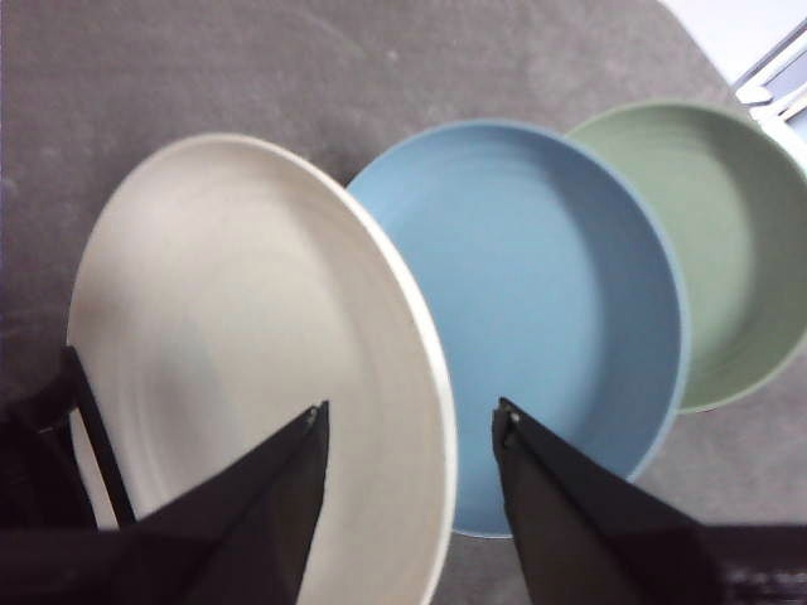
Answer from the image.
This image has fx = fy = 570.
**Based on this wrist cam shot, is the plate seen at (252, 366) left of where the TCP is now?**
yes

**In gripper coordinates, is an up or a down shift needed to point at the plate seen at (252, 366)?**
down

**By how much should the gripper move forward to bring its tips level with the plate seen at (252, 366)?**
10.1 cm

